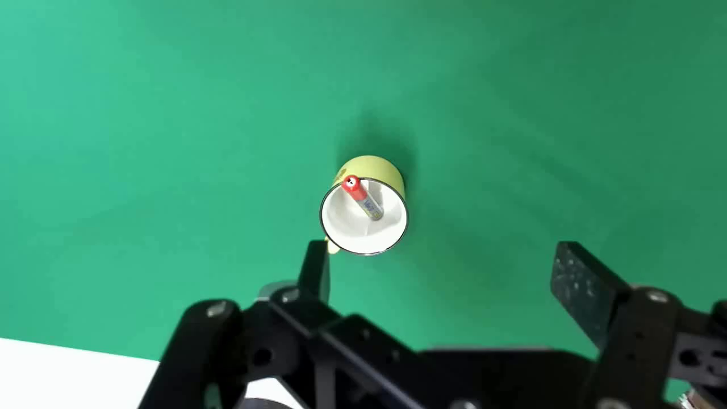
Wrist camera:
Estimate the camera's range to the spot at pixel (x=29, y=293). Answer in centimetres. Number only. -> 64.3
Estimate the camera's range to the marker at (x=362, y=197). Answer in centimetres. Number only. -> 44.6
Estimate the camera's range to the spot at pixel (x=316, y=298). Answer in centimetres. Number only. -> 11.5
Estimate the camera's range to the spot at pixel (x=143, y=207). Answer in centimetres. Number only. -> 55.4
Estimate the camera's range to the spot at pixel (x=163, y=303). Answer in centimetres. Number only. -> 63.4
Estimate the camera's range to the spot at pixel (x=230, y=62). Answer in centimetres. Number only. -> 46.0
